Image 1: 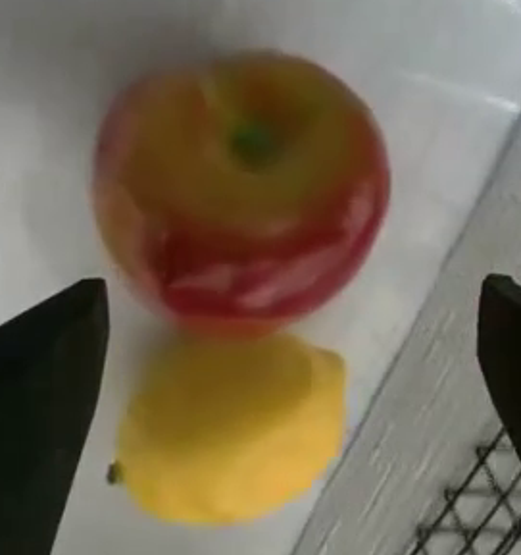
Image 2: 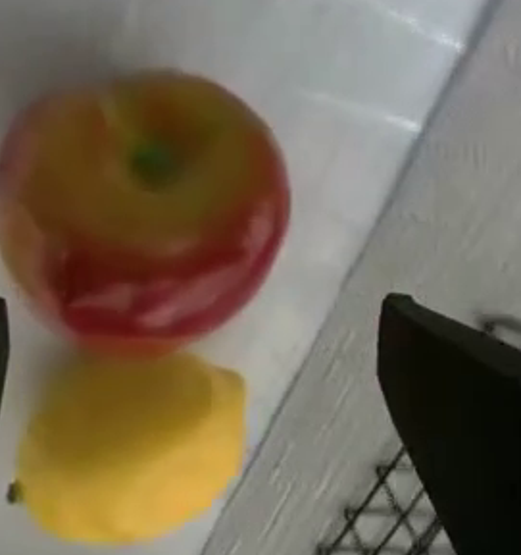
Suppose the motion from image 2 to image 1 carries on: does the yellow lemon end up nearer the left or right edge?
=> Right.
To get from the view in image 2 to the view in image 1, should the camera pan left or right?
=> Left.
